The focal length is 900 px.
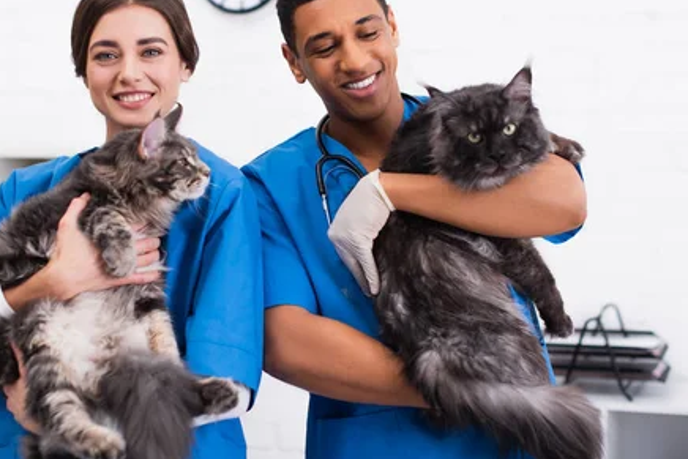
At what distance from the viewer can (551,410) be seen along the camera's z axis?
1404 mm

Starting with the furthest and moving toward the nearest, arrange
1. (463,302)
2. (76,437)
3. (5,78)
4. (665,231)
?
1. (5,78)
2. (665,231)
3. (463,302)
4. (76,437)

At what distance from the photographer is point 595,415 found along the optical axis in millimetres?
1456

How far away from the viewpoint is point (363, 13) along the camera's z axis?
1557 millimetres

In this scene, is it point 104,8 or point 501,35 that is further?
point 501,35

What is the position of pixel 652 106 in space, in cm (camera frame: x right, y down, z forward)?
(106, -42, 315)

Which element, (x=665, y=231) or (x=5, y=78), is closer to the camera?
(x=665, y=231)

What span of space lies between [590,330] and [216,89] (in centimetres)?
173

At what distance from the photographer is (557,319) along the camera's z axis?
5.36 ft

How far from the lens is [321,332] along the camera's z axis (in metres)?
1.46

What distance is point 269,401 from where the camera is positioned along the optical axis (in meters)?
3.67

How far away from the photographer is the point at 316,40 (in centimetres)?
156

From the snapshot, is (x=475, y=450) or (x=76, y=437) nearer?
(x=76, y=437)

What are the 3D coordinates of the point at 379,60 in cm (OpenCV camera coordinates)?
(6, -29, 157)

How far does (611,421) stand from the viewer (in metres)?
2.97

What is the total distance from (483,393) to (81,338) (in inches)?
24.7

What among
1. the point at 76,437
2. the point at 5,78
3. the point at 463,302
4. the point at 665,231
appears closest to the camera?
the point at 76,437

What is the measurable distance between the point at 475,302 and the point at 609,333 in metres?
1.88

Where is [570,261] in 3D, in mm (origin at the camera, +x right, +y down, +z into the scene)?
(813, 113, 3292)

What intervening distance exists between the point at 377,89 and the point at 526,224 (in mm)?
350

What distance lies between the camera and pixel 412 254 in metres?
1.49

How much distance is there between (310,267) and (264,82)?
214 centimetres

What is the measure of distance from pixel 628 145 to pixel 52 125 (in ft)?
7.83
